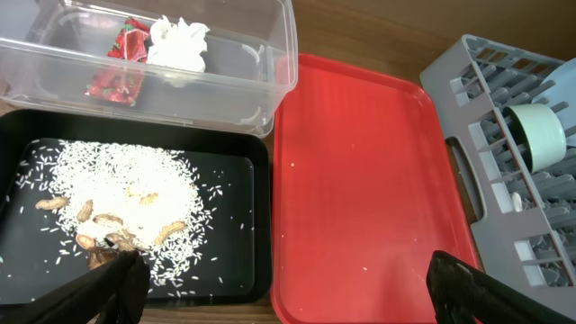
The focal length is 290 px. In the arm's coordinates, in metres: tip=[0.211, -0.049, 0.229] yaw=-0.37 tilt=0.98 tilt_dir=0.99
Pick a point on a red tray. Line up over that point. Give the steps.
Red tray: at (369, 211)
Spot straight below the gripper: (217, 300)
Error right in the picture ≈ 0.192 m
Error up in the picture ≈ 0.116 m
Picture right, in the arm's axes = (cos(yaw), sin(yaw)) = (cos(-0.37), sin(-0.37)) = (0.932, -0.362)
Picture up, in the arm's axes = (-sin(yaw), cos(yaw)) = (0.362, 0.932)
Move = error right * picture right + error up * picture up = 0.192 * (0.932, -0.362) + 0.116 * (0.362, 0.932) = (0.221, 0.039) m
Target = tip + move = (0.211, -0.049) + (0.221, 0.039) = (0.432, -0.010) m
Length of the move = sqrt(0.221^2 + 0.039^2) = 0.224 m
Lined up before moving (within 0.02 m)? 0.224 >= 0.02, so no
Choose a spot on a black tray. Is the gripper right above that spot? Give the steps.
Black tray: at (227, 152)
Spot straight below the gripper: (217, 300)
Error right in the picture ≈ -0.008 m (measured parallel to the ground, though from here the point appears right of the landing spot)
Error up in the picture ≈ 0.171 m
Picture right, in the arm's axes = (cos(yaw), sin(yaw)) = (cos(-0.37), sin(-0.37)) = (0.932, -0.362)
Picture up, in the arm's axes = (-sin(yaw), cos(yaw)) = (0.362, 0.932)
Move = error right * picture right + error up * picture up = -0.008 * (0.932, -0.362) + 0.171 * (0.362, 0.932) = (0.054, 0.162) m
Target = tip + move = (0.211, -0.049) + (0.054, 0.162) = (0.265, 0.113) m
Length of the move = sqrt(0.054^2 + 0.162^2) = 0.171 m
Lined up (within 0.02 m)? 0.171 >= 0.02, so no
